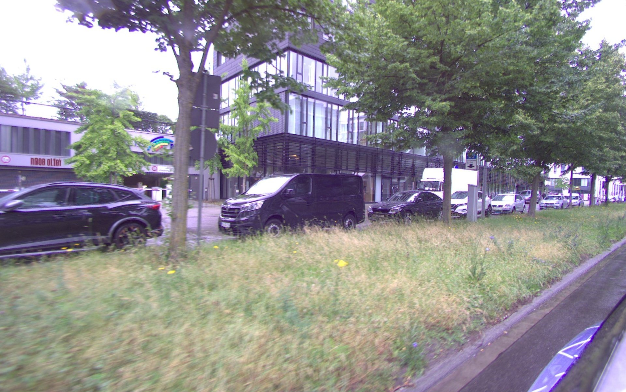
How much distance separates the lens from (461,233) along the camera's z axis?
8212 millimetres

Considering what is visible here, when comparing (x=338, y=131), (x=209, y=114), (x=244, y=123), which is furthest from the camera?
(x=338, y=131)

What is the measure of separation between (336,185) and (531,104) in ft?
20.4

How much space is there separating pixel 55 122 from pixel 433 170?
29733 mm

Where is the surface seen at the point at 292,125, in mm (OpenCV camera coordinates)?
(-1181, -4754, 23988)

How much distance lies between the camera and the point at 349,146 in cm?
2767

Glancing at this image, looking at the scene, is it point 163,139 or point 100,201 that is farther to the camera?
point 163,139

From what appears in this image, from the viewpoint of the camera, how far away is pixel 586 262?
22.8 ft

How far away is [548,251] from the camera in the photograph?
20.9 ft

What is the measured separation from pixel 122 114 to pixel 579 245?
63.5 feet

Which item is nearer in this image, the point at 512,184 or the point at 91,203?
the point at 91,203

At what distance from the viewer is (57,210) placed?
20.5 feet

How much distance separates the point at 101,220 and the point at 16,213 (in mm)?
1331

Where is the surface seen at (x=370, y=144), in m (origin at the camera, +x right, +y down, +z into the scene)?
(1.76, -1.30, 9.22)

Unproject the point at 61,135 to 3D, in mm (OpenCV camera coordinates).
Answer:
(-17764, -3924, 23231)

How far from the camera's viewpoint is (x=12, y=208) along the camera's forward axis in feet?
19.0

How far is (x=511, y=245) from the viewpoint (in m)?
6.76

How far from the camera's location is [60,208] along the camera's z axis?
247 inches

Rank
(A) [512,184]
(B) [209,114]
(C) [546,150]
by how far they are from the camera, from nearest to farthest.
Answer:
(B) [209,114] → (C) [546,150] → (A) [512,184]

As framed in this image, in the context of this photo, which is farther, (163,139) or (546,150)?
(163,139)

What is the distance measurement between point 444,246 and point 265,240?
3.97 m

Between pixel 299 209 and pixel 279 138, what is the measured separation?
50.4 feet

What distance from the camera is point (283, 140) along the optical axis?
2352 centimetres
